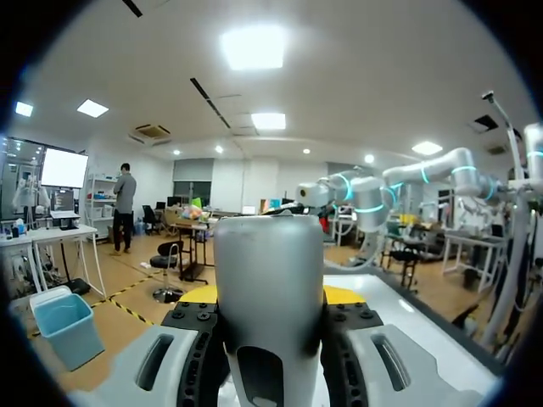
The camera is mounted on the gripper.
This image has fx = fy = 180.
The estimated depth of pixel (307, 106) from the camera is 2.5 meters.
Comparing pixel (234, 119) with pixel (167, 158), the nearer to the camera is pixel (234, 119).
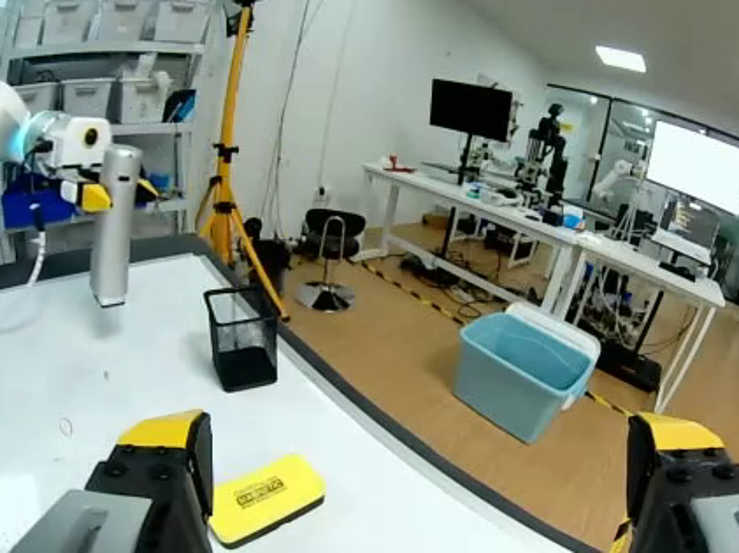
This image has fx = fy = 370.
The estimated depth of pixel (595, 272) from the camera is 2.4 meters.
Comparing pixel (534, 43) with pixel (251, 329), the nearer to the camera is pixel (251, 329).
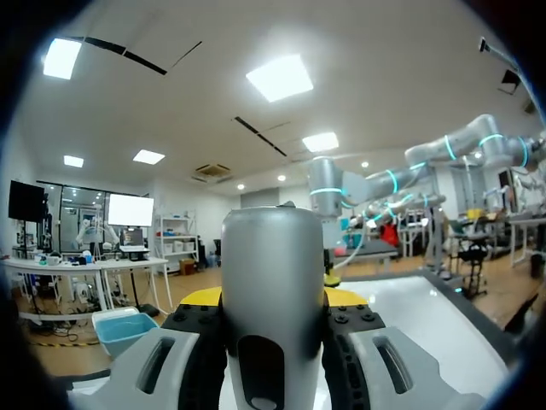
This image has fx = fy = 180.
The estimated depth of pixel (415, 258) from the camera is 3.4 meters.
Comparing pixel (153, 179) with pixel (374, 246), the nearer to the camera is pixel (374, 246).
